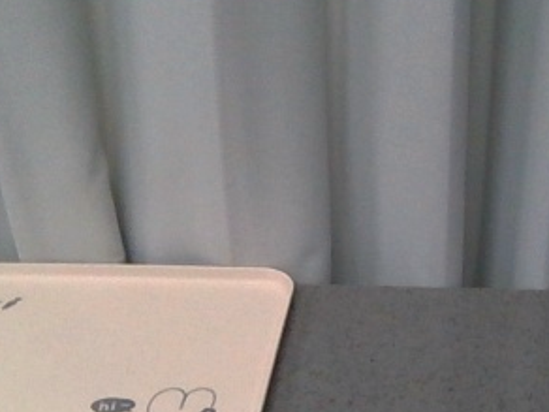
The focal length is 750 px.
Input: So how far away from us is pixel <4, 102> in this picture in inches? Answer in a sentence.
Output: Seen from the camera, pixel <4, 102> lies at a depth of 25.3 in.
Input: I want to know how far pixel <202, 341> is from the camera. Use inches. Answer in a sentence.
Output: Pixel <202, 341> is at a depth of 24.4 in.
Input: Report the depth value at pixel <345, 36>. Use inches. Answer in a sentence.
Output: From where the picture was taken, pixel <345, 36> is about 24.1 in away.
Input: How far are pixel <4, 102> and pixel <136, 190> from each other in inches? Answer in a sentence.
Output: The segment joining pixel <4, 102> and pixel <136, 190> has a length of 4.9 in.
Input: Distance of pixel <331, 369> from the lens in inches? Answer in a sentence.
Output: The distance between the lens and pixel <331, 369> is 22.7 in.
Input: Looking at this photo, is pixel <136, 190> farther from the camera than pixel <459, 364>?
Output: Yes
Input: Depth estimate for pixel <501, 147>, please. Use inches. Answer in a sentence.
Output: Seen from the camera, pixel <501, 147> lies at a depth of 25.4 in.
